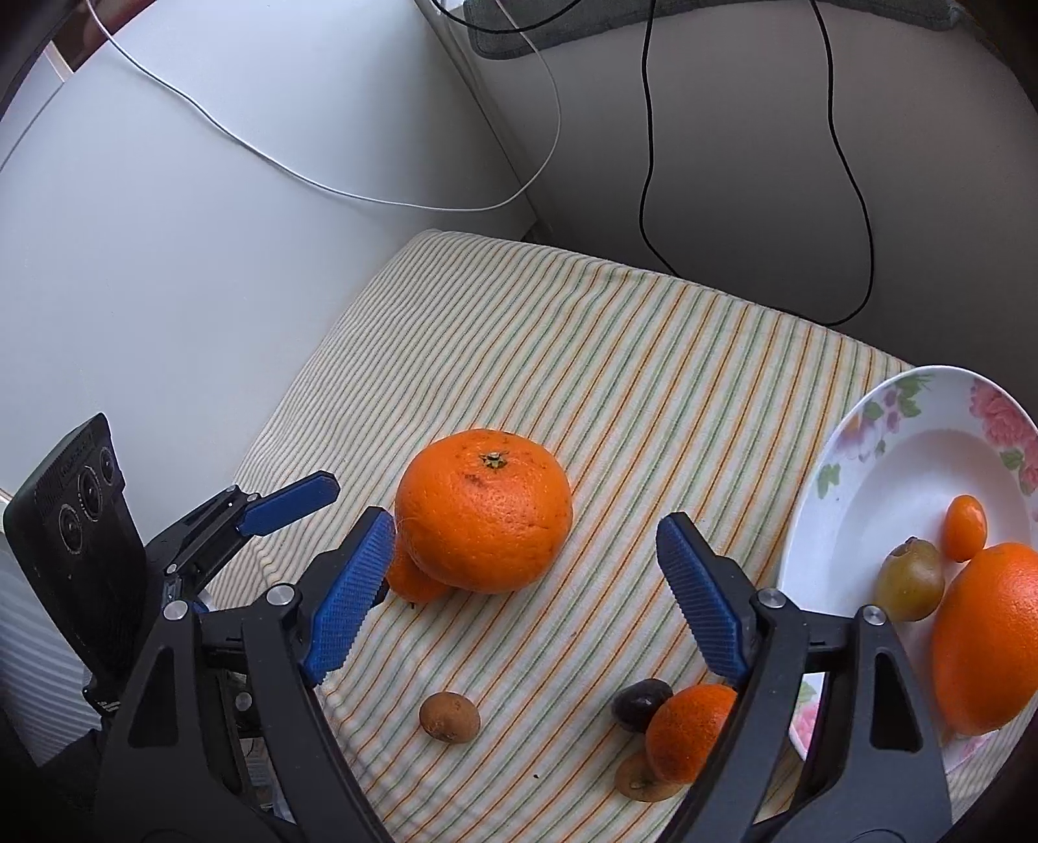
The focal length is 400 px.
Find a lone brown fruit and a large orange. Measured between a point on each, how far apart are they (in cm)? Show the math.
Lone brown fruit: pixel (449, 715), depth: about 12.8 cm
Large orange: pixel (484, 511), depth: about 13.3 cm
Difference in the image plane: about 9.4 cm
Depth difference = 13.3 - 12.8 = 0.5 cm
Total distance = sqrt(difference in the image plane^2 + depth difference^2) = sqrt(9.4^2 + 0.5^2) = 9.4 cm
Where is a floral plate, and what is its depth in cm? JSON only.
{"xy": [844, 493], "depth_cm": 11.0}
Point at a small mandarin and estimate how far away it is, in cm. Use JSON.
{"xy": [409, 579], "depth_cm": 16.4}
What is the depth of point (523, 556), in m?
0.13
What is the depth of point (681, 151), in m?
0.28
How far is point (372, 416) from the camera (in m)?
0.26
